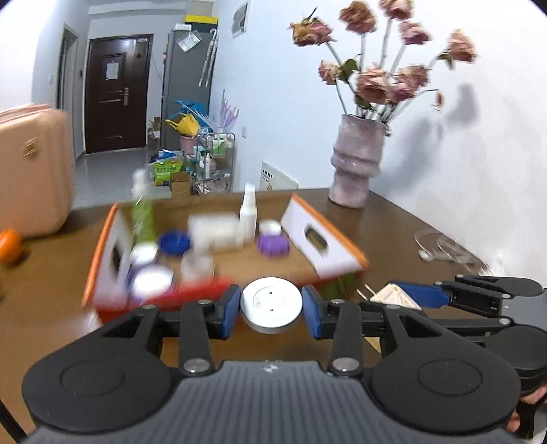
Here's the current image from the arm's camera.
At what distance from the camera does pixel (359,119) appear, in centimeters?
I'd estimate 54.6 centimeters.
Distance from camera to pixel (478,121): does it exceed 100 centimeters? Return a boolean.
false
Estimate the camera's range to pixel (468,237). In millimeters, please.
534 millimeters, roughly.
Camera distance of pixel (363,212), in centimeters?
Somewhere near 64.1 centimeters.
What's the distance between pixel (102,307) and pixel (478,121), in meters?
The distance is about 0.811 meters.
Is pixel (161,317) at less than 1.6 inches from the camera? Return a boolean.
false
